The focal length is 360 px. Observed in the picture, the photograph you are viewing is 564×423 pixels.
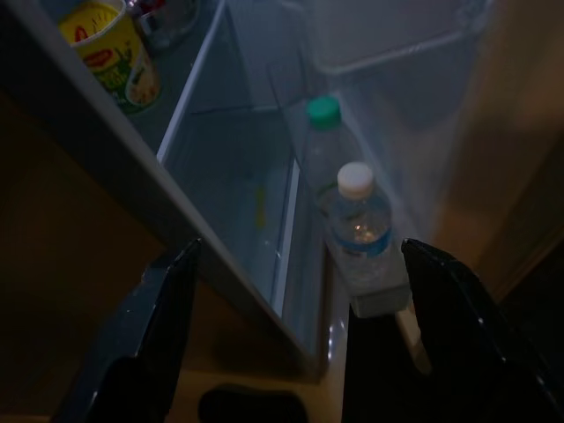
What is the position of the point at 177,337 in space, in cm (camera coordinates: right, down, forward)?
(-2.6, 3.0, 8.5)

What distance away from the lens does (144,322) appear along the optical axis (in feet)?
0.23

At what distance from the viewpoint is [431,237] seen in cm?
21.3

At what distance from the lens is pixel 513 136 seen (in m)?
0.15

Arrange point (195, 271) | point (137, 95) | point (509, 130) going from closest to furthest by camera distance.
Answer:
point (195, 271) < point (509, 130) < point (137, 95)

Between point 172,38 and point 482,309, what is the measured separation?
19.49 inches

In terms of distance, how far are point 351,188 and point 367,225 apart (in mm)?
53

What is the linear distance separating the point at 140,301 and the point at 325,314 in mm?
687

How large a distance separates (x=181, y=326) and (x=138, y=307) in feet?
0.05

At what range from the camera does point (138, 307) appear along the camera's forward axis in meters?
0.07

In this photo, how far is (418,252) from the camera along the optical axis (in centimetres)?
10.3

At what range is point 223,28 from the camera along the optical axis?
0.54m

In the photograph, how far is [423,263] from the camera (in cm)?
9.7

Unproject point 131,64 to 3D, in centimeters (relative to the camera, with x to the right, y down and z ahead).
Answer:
(-17.5, -16.6, 40.3)

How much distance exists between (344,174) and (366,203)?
3.7 cm

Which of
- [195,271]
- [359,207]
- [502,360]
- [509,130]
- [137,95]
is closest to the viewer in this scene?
[502,360]

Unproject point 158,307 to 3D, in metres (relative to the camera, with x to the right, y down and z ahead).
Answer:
(-0.027, 0.020, 0.075)

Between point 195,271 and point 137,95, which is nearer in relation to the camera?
point 195,271

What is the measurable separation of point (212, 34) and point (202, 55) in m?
0.06

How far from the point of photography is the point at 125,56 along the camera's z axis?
0.39 metres

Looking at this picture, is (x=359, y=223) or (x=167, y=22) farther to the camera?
(x=167, y=22)

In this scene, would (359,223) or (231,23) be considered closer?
(359,223)

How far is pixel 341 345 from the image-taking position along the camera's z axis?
2.316ft
